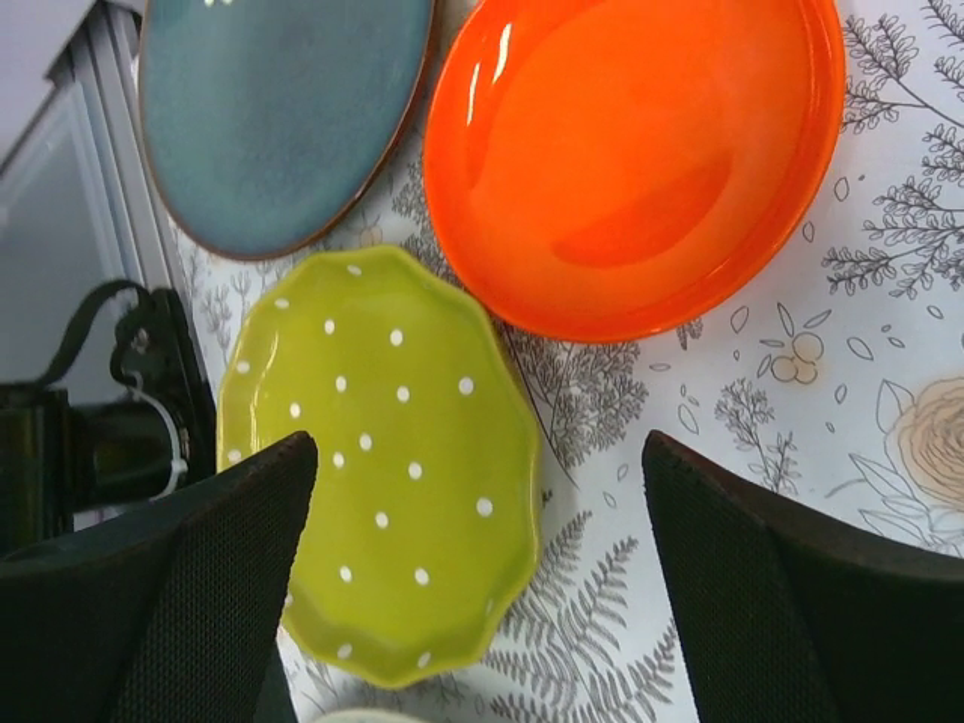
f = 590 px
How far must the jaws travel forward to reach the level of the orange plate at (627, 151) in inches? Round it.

5 inches.

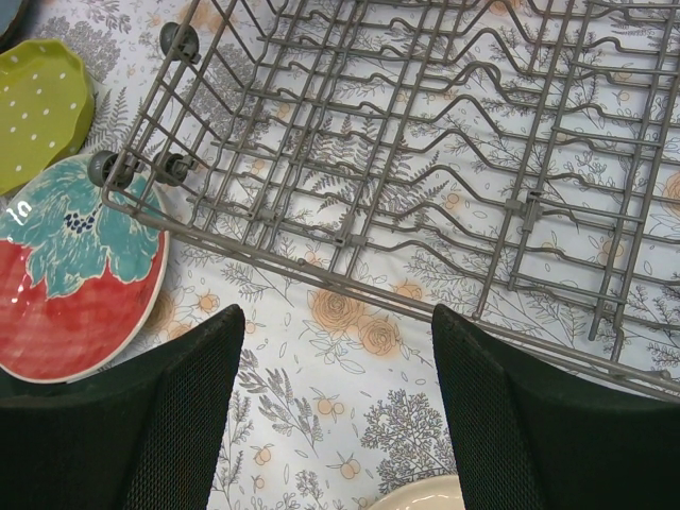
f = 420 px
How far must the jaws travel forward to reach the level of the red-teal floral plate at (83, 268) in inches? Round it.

7 inches.

